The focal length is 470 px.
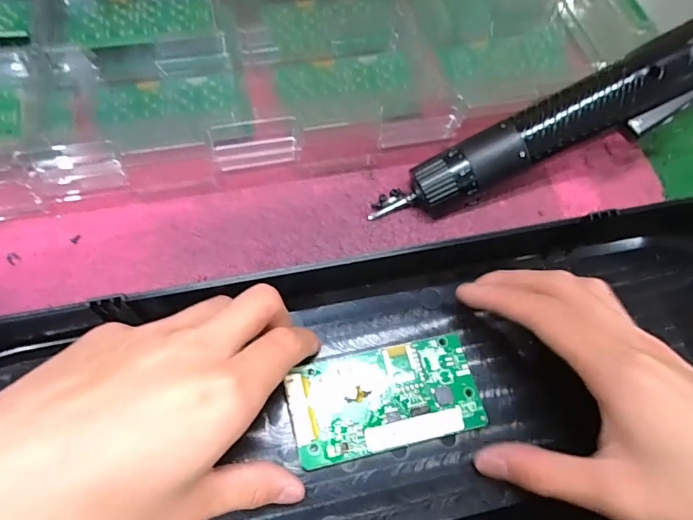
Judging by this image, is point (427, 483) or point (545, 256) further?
point (545, 256)

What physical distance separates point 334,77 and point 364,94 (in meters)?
0.023

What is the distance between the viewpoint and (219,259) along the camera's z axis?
27.2cm

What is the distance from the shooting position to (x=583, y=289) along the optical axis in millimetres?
235

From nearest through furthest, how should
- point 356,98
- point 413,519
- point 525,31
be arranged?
1. point 413,519
2. point 356,98
3. point 525,31

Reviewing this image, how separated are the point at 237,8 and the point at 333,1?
0.241ft

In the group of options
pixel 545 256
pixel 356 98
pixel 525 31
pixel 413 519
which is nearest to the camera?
pixel 413 519

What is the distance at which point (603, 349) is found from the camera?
0.668 ft

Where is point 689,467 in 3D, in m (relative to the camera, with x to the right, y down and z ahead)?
(0.130, 0.079, 0.189)

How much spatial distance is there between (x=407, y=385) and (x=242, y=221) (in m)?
0.134

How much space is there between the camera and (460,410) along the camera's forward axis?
243 millimetres

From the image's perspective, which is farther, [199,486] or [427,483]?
[427,483]

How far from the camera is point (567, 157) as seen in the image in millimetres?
325

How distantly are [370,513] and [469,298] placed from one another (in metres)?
0.114

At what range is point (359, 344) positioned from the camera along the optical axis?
0.257 metres

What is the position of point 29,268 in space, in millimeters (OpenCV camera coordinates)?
(-179, 5, 256)

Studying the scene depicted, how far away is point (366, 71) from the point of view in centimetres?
32.7

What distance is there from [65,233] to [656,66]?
34.2cm

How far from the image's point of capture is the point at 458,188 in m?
0.280

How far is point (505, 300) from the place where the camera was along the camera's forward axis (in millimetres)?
234

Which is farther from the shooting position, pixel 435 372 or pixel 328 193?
pixel 328 193

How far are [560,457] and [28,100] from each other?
0.338 metres

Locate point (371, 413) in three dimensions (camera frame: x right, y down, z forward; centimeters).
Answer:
(1.2, 7.6, 23.6)
